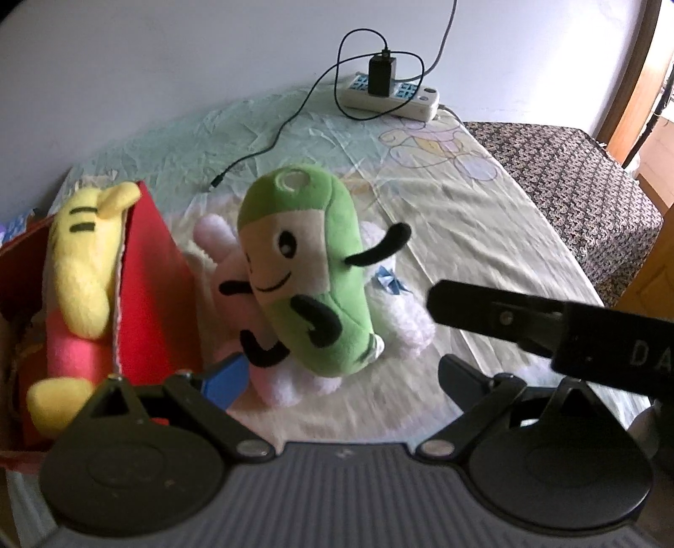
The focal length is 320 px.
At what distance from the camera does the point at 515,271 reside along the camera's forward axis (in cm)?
30.3

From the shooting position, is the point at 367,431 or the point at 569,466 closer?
the point at 569,466

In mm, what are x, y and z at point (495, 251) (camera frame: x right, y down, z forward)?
(163, -30, 319)

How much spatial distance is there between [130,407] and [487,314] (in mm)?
115

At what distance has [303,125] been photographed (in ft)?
1.48

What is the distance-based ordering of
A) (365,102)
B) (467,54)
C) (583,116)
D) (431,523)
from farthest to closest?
(583,116) > (467,54) > (365,102) > (431,523)

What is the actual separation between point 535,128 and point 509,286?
2.527 feet

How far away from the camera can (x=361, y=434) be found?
218mm

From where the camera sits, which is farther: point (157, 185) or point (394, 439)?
point (157, 185)

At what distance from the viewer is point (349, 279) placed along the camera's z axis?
16.9 centimetres

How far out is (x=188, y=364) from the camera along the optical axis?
0.21 metres

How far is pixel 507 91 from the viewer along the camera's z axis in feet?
2.16

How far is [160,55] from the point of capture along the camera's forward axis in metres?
0.37

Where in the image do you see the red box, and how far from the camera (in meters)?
[156, 295], 0.186 meters

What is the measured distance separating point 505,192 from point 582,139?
0.80 m

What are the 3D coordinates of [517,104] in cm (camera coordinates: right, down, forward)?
(48.7, -50.2, 69.9)

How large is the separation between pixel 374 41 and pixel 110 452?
0.68m

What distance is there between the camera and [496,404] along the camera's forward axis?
0.247ft

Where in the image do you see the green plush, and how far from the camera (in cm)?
(312, 274), 16.0 cm
